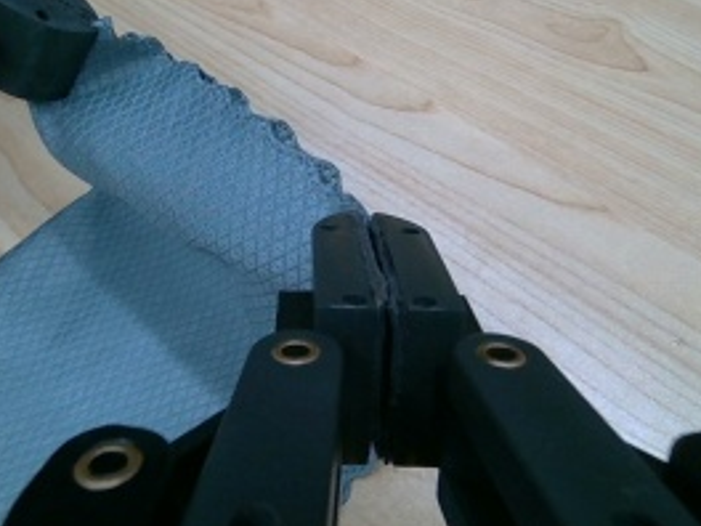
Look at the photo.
**Question:** Compute the depth of the surface at (x=351, y=280) in camera coordinates. A rough figure will do.
**Answer:** 0.08 m

**Question:** In this image, which is closer: the cloth at (x=86, y=325) or the surface at (x=14, y=474)?
**Answer:** the surface at (x=14, y=474)

**Question:** in the picture how much farther away the surface at (x=264, y=41) is than the surface at (x=240, y=357)
A rough figure will do.
**Answer:** 0.07 m

**Question:** How far do you reckon the surface at (x=240, y=357) is from the cloth at (x=86, y=325)? A rough figure will do.
**Answer:** 0.05 m

**Question:** Estimate depth: the surface at (x=35, y=349). A rough figure will do.
**Answer:** 0.16 m

**Question:** Tell me if the surface at (x=670, y=6) is beyond 0.5 m from the camera.
**Answer:** no

**Question:** What's the z-distance of the surface at (x=335, y=27) from the camera? A rough figure will do.
**Answer:** 0.22 m

**Question:** Any idea how far the surface at (x=351, y=280) is from the surface at (x=335, y=27)? A rough figure will do.
**Answer:** 0.16 m

